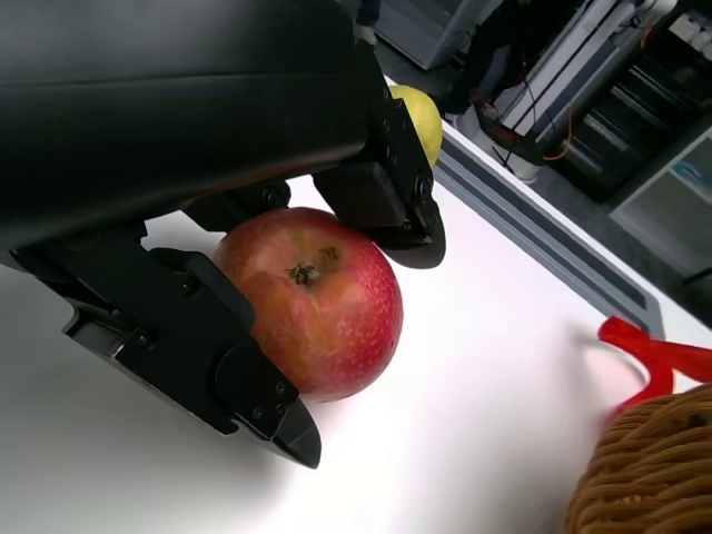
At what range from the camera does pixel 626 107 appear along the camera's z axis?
9.538 ft

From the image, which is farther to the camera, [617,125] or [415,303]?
[617,125]

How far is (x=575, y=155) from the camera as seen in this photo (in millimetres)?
3108

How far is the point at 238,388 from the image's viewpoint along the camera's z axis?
0.096 metres

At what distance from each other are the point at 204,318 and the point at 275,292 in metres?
0.036

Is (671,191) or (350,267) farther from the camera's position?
(671,191)

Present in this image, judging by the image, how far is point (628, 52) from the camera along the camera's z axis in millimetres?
2095

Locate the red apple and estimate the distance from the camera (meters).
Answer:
(317, 296), 0.126 meters

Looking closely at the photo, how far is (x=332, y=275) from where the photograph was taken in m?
0.133

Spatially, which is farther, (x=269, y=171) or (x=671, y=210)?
(x=671, y=210)

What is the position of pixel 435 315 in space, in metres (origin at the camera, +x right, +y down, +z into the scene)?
(0.042, 0.028, 0.252)

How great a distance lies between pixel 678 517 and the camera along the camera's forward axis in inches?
4.39

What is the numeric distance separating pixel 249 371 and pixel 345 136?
0.054 metres

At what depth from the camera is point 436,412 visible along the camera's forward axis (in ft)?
0.678

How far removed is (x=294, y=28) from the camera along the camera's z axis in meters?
0.073

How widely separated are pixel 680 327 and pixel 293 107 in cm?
44.9

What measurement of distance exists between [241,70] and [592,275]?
377 mm

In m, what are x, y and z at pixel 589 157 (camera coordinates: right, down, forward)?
(1.605, -0.777, 3.100)
